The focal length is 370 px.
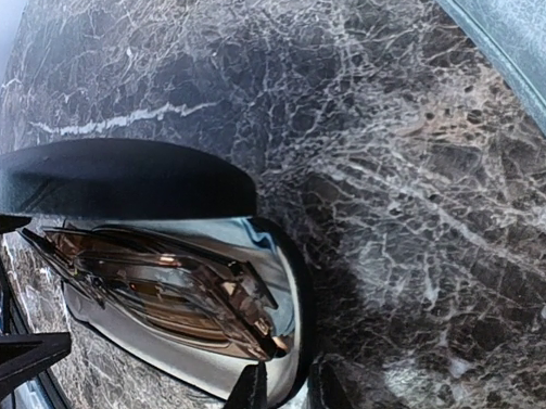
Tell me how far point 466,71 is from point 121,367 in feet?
0.67

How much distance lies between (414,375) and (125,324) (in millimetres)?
109

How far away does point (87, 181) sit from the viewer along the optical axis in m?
0.07

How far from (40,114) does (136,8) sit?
0.553 feet

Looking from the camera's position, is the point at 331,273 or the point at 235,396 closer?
the point at 235,396

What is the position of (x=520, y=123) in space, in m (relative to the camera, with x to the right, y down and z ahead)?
(0.059, -0.019, 0.074)

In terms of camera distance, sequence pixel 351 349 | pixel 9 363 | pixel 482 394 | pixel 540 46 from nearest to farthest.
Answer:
pixel 540 46, pixel 482 394, pixel 351 349, pixel 9 363

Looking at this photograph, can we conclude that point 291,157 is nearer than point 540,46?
No

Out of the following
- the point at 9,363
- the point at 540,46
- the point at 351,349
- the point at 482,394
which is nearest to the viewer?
the point at 540,46

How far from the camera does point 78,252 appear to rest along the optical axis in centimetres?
13.7

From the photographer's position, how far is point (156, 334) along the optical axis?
0.13 m

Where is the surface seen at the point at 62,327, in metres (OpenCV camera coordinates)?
(-0.155, 0.091, 0.235)

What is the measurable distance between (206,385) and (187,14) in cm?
15.5

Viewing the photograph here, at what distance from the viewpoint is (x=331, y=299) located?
0.10 metres

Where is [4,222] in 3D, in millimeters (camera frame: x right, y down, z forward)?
(-115, 9, 131)

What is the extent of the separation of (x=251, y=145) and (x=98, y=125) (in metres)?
0.13

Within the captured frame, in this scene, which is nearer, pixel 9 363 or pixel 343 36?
pixel 343 36

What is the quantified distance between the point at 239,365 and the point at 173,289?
0.104 ft

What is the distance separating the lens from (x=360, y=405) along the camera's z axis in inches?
3.79

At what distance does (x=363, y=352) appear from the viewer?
0.319 feet

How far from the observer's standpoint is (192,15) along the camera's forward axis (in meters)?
0.15

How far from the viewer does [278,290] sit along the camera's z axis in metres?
0.10

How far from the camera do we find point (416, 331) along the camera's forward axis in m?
0.09
